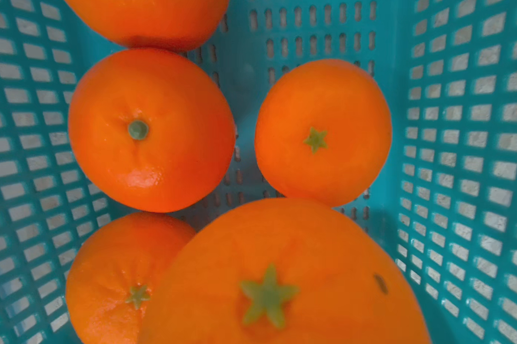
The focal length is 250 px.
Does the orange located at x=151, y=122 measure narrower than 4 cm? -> no
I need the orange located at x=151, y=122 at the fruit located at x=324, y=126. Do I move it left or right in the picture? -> right
